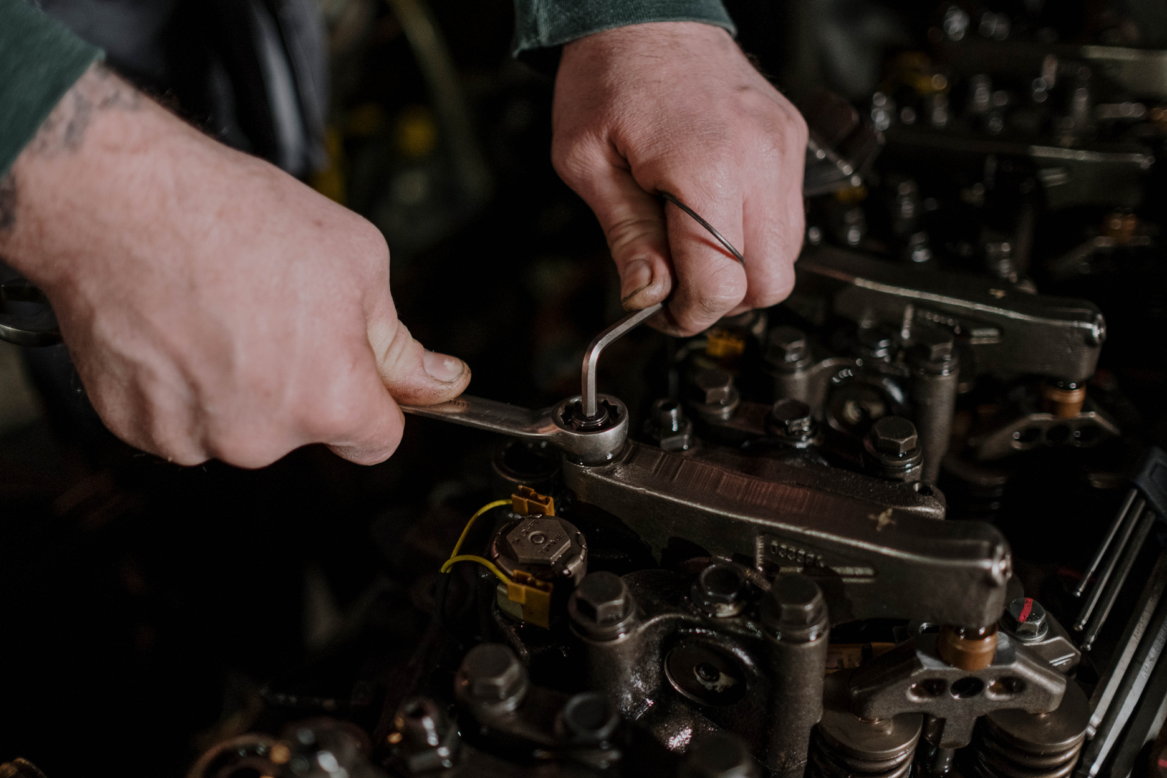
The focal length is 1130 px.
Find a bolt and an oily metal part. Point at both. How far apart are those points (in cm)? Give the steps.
Bolt: pixel (494, 674), depth ≈ 37.1 cm
Oily metal part: pixel (812, 530), depth ≈ 40.0 cm
Difference in the image plane ≈ 11.9 cm
Depth difference = 40.0 - 37.1 = 2.9 cm
Distance = √(difference in the image plane² + depth difference²) = √(11.9² + 2.9²) = 12.2 cm
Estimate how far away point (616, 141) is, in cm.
54.8
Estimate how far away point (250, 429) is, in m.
0.414
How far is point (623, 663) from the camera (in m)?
0.397
